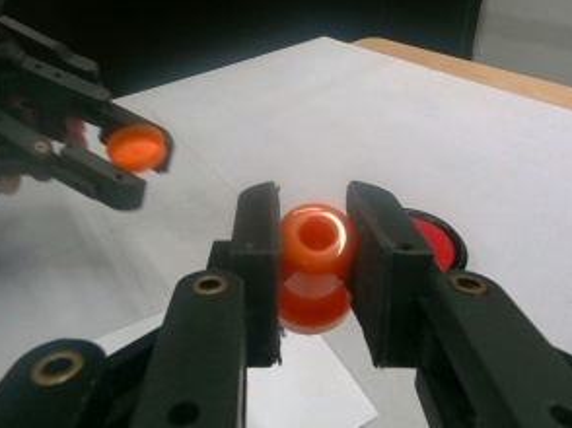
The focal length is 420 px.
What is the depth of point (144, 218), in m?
0.308
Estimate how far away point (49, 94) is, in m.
0.213
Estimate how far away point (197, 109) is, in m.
0.451
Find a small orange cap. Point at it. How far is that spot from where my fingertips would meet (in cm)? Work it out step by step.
Where the fingertips would meet: pixel (308, 226), depth ≈ 11.2 cm
Small orange cap: pixel (137, 148), depth ≈ 19.6 cm
Forward = object depth − fingertip depth = 19.6 − 11.2 = 8.4 cm
Right of the fingertips ≈ -7.3 cm
Down from the fingertips ≈ -3.0 cm
Total distance = √(forward² + right² + down²) = √(8.4² + (-7.3)² + (-3.0)²) = 11.5 cm
